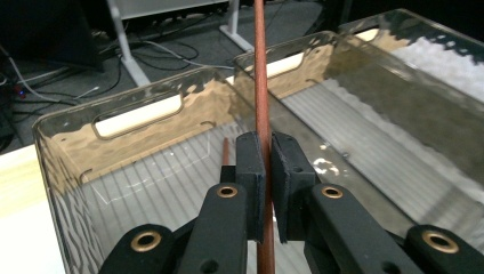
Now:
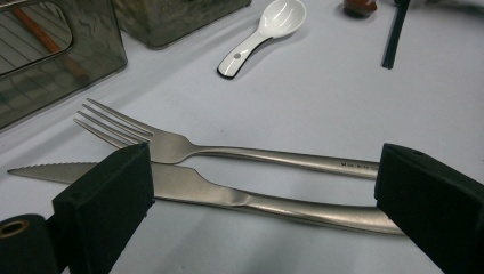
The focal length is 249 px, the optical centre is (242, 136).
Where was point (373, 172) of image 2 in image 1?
out of view
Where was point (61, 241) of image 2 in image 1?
on the gripper
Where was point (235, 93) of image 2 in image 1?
out of view
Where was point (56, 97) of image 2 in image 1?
out of view
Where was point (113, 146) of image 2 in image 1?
out of view
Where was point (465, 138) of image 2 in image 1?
out of view
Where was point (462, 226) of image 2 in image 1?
on the gripper
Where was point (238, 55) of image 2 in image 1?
out of view
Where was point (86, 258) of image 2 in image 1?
on the gripper
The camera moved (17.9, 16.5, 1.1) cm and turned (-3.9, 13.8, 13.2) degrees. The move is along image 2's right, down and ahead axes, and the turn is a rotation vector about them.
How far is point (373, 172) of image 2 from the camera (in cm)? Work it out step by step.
Same point in image 1: out of view, so can't triangulate
Estimated depth ≈ 15.9 cm
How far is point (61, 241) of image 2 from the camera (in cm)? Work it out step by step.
Same point in image 1: it moves with the camera, so can't triangulate
Estimated depth ≈ 5.5 cm
